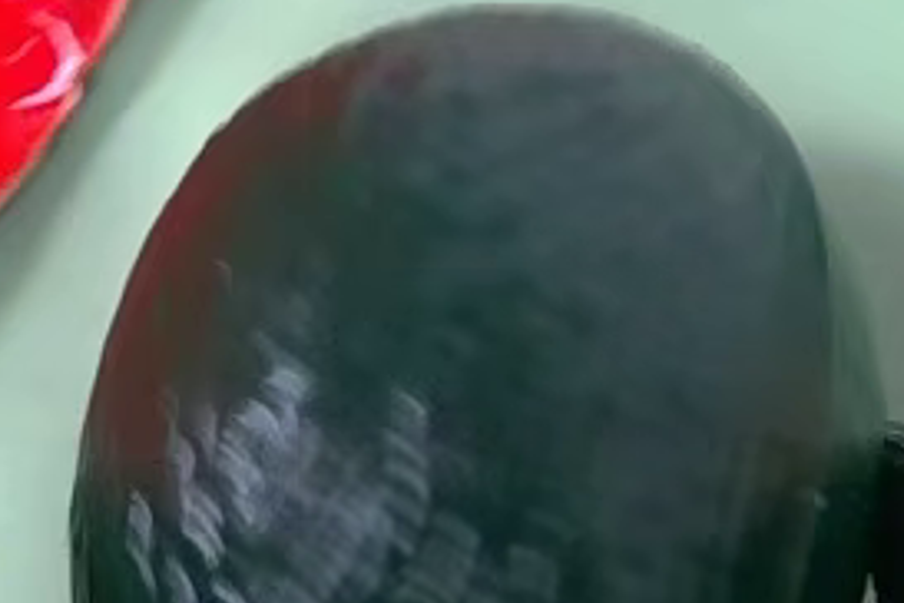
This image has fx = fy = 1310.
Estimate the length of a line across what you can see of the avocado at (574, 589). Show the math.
True size ≈ 5.4 cm
Endpoints: (74, 589), (862, 589)
Apparent size = 862 - 74 = 788 px
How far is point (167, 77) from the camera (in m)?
0.15
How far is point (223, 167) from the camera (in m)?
0.09
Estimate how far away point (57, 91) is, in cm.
14.0
